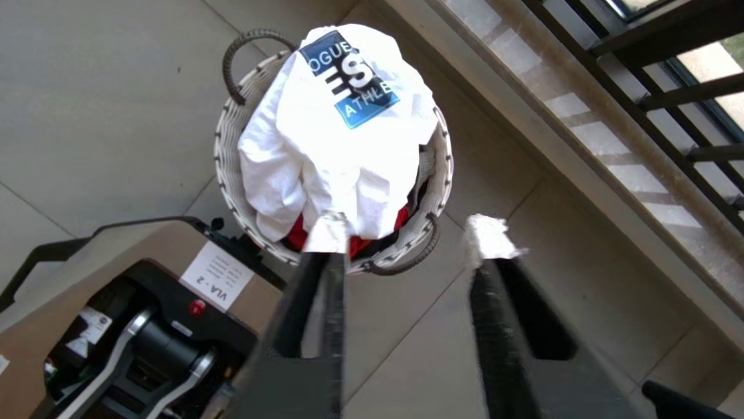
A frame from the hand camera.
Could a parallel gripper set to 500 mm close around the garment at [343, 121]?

Yes

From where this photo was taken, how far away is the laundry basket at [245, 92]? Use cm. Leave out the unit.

65.7

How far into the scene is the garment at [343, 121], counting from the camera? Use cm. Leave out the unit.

60.5

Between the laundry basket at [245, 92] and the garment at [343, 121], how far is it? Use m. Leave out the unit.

0.172

